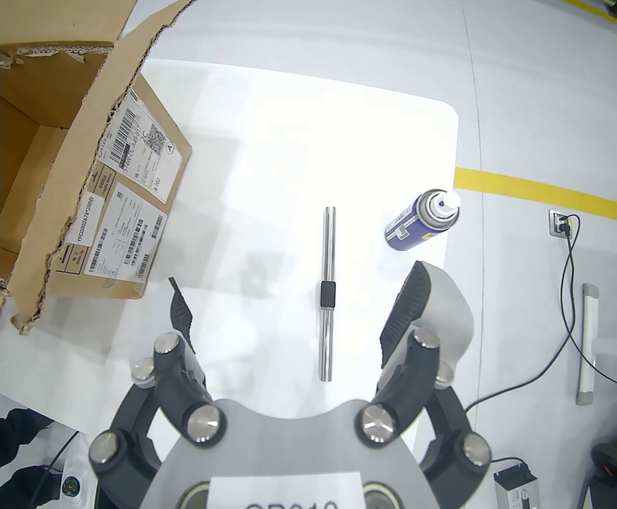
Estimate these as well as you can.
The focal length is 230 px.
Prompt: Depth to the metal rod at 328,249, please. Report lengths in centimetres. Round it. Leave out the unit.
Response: 31

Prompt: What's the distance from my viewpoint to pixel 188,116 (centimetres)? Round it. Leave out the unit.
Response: 36

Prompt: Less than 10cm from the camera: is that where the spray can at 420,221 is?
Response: no

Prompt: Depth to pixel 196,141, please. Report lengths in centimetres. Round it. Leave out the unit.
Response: 35

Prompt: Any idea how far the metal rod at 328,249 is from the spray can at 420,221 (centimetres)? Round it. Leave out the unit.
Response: 12

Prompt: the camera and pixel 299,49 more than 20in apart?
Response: yes

